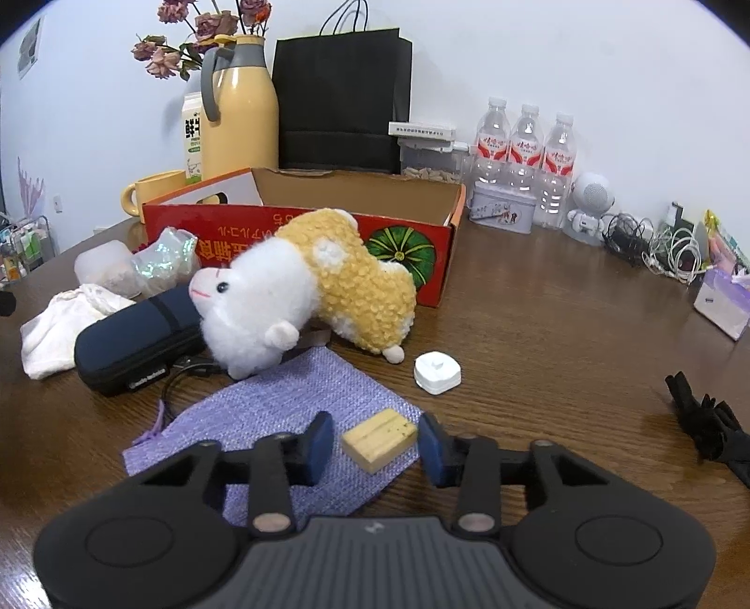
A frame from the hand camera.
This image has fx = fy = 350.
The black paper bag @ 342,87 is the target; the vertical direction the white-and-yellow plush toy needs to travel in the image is up.
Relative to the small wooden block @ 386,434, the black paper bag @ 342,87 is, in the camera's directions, 6.2 cm to the left, 47.3 cm up and 33.0 cm forward.
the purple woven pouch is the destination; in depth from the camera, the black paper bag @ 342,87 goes closer
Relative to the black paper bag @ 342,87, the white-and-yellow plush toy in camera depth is closer.
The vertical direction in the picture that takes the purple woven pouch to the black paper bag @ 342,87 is up.
